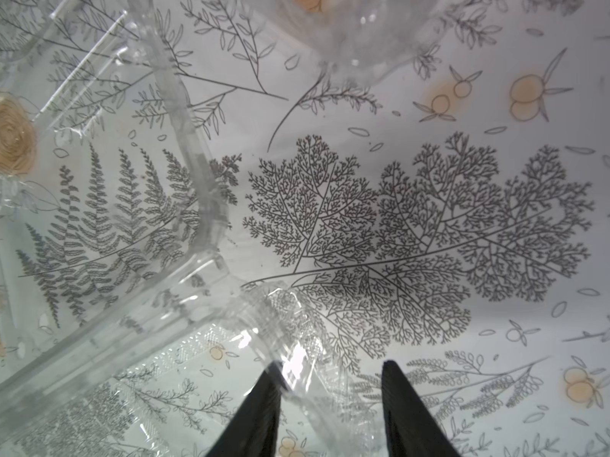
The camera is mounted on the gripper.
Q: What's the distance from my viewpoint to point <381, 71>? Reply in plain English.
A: About 10.1cm from the camera.
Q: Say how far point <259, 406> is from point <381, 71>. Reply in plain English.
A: ~11.8cm
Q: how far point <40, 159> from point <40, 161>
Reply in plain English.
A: Close to 0.1cm.
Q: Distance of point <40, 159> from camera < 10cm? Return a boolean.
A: false
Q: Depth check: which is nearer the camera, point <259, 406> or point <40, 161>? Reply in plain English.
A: It looks like point <259, 406> is nearer.
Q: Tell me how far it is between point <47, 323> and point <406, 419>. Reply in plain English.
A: 22.0cm
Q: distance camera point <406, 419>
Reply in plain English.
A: The depth is 6.7cm.
